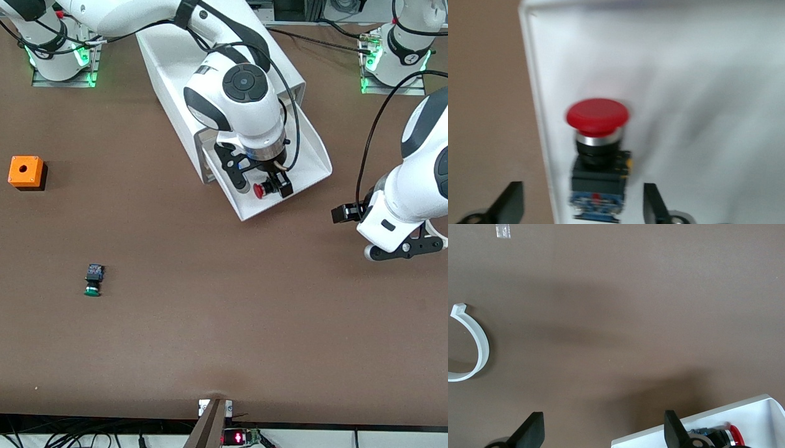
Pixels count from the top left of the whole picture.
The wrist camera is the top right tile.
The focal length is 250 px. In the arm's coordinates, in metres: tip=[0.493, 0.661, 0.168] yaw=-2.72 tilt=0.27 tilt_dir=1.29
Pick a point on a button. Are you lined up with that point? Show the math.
Button: pixel (598, 115)
Going straight down, the gripper lands at: (587, 187)
Offset right in the image ~ 0.006 m
Offset up in the image ~ 0.049 m
Image right, in the arm's axes = (cos(yaw), sin(yaw)) = (cos(-2.72), sin(-2.72)) = (-0.912, -0.409)
Image up, in the arm's axes = (-sin(yaw), cos(yaw)) = (0.409, -0.912)
Move = offset right * image right + offset up * image up = 0.006 * (-0.912, -0.409) + 0.049 * (0.409, -0.912) = (0.015, -0.047) m
Target = tip + move = (0.493, 0.661) + (0.015, -0.047) = (0.508, 0.614) m
Length of the move = sqrt(0.015**2 + (-0.047)**2) = 0.049 m
Lined up (within 0.02 m)? 0.049 >= 0.02, so no
